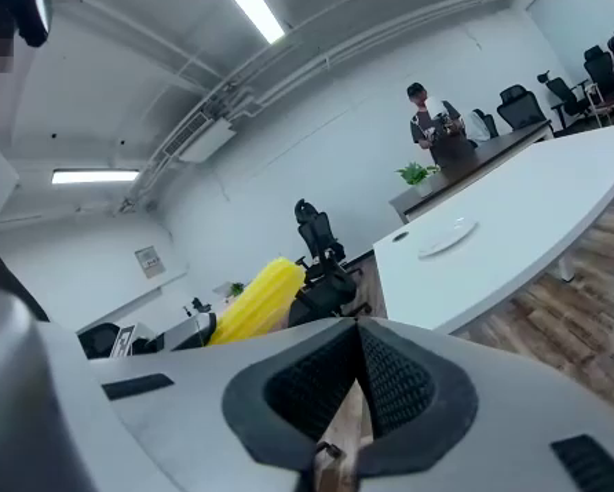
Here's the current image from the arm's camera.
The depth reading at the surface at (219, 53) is 214 cm.
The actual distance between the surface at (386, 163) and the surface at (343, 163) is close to 65 cm.
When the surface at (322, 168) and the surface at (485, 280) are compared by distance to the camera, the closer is the surface at (485, 280).
